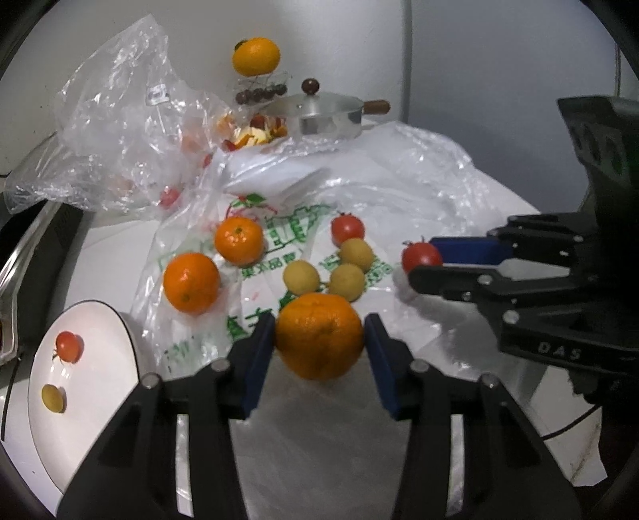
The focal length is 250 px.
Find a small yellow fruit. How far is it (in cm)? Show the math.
Position in the image: (347, 282)
Edges: (330, 274), (364, 288)
Apparent span = √((364 − 330)² + (288 − 274)²) = 37 px
Physical span ≈ 2.4 cm
Distance from the camera = focal length × physical span ÷ apparent span = 250 × 2.4 ÷ 37 = 16.2 cm
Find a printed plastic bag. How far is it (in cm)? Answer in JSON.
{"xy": [136, 136], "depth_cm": 20.5}
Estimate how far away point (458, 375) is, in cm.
12.5
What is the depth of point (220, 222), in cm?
18.9
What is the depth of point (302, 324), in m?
0.106
